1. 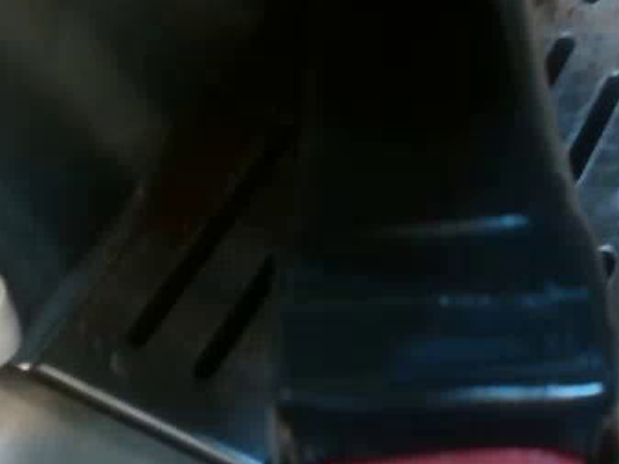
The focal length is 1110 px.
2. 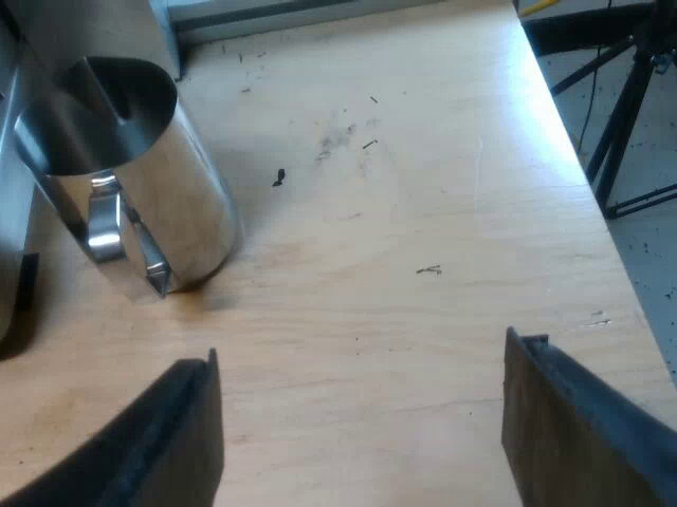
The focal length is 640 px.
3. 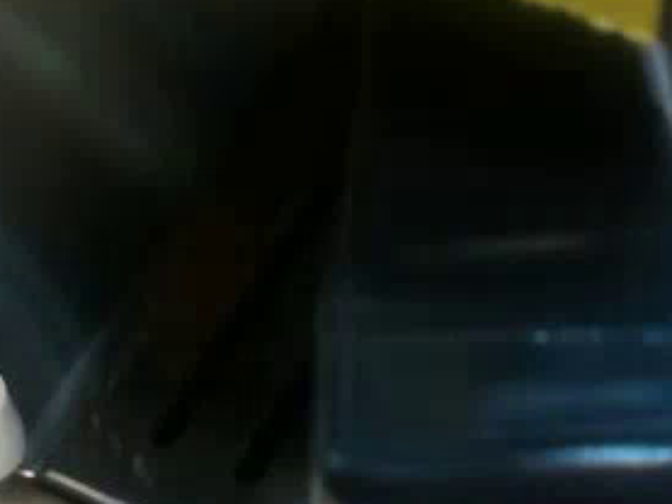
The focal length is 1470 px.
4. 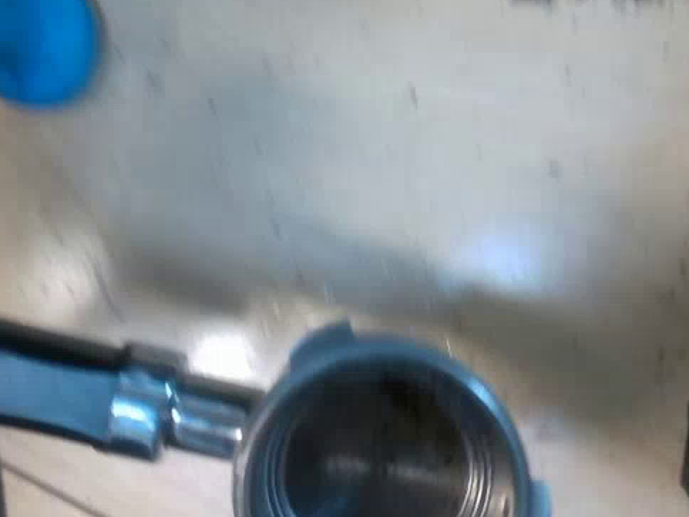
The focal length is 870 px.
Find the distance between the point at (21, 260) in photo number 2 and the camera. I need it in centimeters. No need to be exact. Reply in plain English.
About 34 centimetres from the camera.

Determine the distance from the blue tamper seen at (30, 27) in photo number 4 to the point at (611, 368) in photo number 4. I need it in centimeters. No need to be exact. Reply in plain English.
That's roughly 23 centimetres.

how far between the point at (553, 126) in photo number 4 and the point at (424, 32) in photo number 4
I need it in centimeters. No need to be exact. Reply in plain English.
Approximately 5 centimetres.

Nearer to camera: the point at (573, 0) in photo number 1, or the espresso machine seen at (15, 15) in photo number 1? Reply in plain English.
The espresso machine seen at (15, 15) in photo number 1 is the nearer one.

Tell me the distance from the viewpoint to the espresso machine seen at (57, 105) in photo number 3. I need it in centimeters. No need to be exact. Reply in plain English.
The espresso machine seen at (57, 105) in photo number 3 sits about 22 centimetres away.

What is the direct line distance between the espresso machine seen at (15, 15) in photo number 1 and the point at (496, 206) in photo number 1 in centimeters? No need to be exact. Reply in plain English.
approx 12 centimetres

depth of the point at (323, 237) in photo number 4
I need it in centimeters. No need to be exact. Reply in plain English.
Looks like 30 centimetres.

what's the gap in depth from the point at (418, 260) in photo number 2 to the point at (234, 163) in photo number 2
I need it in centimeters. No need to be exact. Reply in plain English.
Roughly 5 centimetres.

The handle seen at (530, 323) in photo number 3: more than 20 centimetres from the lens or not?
No.

